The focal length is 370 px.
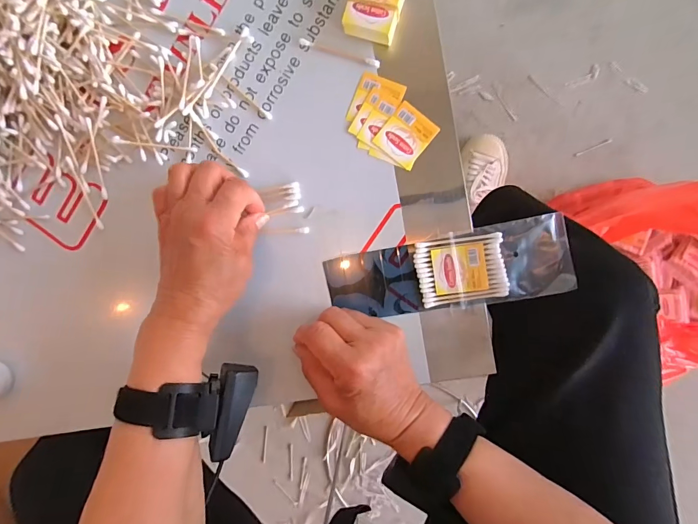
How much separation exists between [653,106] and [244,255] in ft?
2.660

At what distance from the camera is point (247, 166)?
335 mm

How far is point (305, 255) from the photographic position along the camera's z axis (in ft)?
1.093

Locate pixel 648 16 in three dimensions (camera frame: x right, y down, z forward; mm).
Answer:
(572, -469, 710)

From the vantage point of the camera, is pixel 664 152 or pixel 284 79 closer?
pixel 284 79

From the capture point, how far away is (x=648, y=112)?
0.694 meters

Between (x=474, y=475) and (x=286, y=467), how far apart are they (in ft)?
2.202

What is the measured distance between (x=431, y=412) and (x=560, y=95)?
2.326 feet

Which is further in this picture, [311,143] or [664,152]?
[664,152]

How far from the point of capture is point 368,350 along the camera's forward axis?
272 millimetres

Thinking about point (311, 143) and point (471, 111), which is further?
point (471, 111)

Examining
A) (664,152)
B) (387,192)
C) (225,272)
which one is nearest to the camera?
(225,272)

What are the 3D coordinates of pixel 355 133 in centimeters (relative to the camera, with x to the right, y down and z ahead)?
(0.6, -11.2, 32.3)

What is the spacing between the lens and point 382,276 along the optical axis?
1.082 feet

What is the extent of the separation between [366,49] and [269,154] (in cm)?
12.2

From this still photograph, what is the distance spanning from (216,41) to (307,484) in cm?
84.1

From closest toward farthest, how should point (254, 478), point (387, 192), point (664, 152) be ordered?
1. point (387, 192)
2. point (664, 152)
3. point (254, 478)

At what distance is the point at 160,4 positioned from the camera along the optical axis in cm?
33.1

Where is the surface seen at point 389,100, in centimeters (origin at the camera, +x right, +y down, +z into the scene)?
(3.5, -13.8, 31.8)

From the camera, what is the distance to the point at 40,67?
0.310m

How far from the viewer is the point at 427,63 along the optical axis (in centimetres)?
31.5

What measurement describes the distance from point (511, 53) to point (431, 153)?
564mm

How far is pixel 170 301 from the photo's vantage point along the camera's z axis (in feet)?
0.892
